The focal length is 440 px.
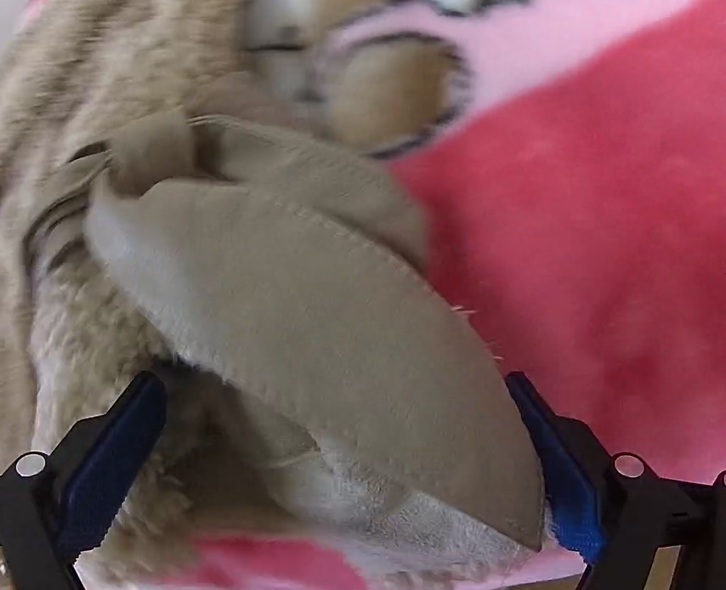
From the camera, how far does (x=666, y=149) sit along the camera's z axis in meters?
0.12

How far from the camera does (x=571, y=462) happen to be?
0.261 ft

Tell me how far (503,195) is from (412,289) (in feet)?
0.22

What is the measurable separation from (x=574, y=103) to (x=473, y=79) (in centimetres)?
4.3

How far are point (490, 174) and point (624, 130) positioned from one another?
54 millimetres

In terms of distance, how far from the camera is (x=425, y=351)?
93mm

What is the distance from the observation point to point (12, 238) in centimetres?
30.5

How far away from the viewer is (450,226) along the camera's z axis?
0.498 feet

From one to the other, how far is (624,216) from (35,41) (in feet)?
1.65

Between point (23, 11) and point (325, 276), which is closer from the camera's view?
point (325, 276)

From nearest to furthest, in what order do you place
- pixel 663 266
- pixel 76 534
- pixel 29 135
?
pixel 76 534, pixel 663 266, pixel 29 135

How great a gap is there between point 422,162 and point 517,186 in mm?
39

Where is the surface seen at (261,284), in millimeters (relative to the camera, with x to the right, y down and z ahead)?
(-23, -2, 95)

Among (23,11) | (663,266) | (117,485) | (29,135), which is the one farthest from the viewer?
(23,11)

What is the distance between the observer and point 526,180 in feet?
0.47

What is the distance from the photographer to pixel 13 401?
0.24 meters

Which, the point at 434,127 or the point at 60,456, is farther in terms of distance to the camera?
the point at 434,127

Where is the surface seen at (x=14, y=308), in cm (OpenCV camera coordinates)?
(-26.6, 1.6, 25.7)

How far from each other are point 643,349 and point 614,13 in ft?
0.43

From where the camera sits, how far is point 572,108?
13.6cm

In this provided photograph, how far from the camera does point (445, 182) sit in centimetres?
15.5

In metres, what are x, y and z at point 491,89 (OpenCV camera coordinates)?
(0.052, -0.079, 0.153)

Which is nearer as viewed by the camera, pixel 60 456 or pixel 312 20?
pixel 60 456
